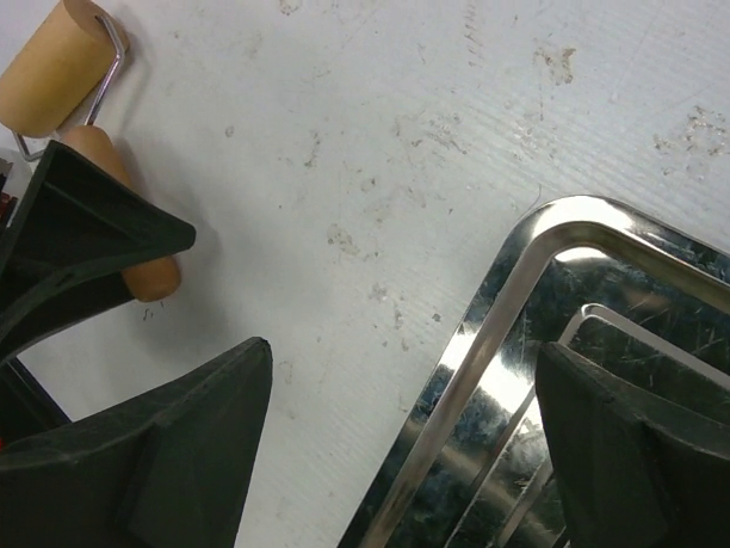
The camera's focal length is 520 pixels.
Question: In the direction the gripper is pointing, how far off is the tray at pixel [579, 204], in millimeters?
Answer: 86mm.

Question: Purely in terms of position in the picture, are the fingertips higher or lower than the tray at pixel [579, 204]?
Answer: Lower.

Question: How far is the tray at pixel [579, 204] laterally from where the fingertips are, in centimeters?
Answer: Right: 7.4cm.

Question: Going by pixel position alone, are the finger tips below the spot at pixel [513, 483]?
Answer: No.

